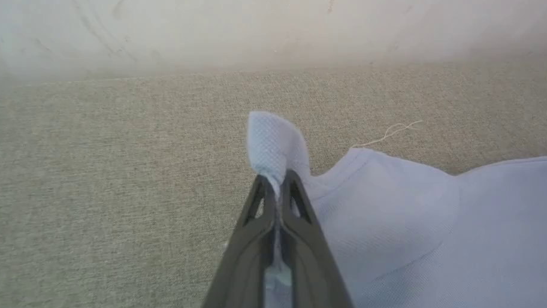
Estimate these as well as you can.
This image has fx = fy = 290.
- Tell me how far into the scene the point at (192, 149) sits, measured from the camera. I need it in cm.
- It's about 21.4 cm away.
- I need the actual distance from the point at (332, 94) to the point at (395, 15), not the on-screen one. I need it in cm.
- Approximately 17.3 cm.
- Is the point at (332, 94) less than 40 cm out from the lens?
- yep
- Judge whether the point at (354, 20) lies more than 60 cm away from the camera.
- nope
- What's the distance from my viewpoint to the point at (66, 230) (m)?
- It's roughly 0.179 m from the lens.
